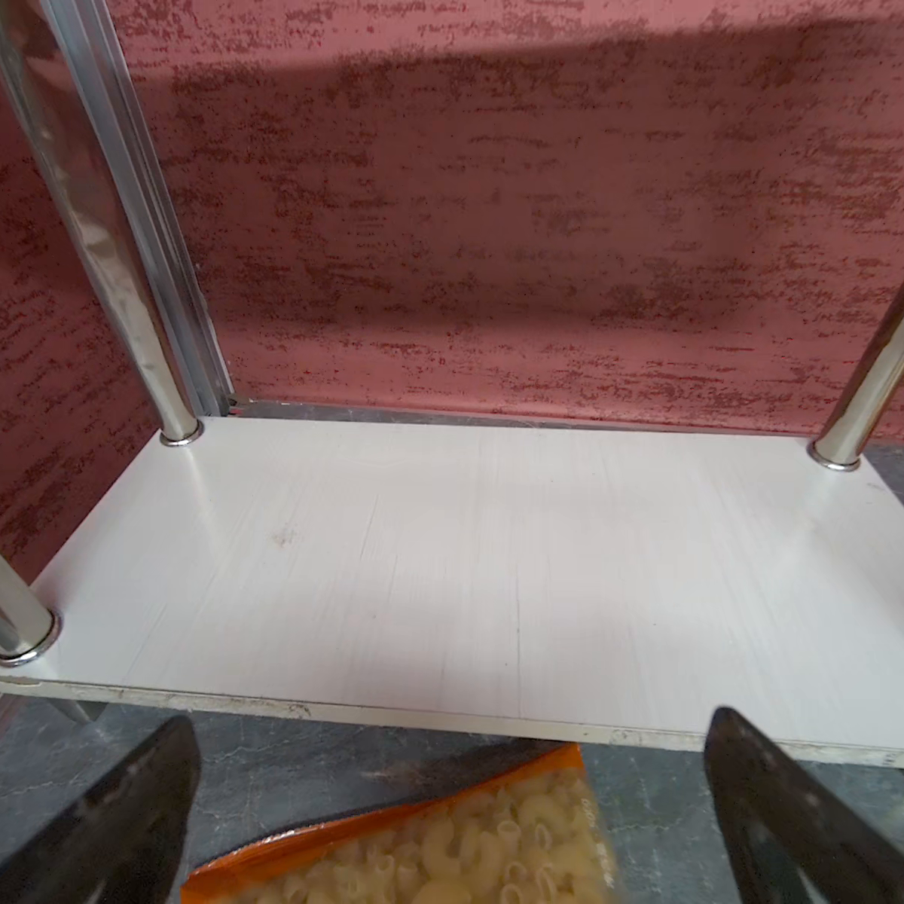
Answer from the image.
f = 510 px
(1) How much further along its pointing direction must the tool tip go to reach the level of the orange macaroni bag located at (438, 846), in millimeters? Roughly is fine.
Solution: 58 millimetres
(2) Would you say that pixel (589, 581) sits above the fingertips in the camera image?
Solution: yes
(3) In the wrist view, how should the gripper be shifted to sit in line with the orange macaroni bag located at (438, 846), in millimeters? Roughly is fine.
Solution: left 4 millimetres, then down 144 millimetres
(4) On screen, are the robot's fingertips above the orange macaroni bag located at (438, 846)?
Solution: yes
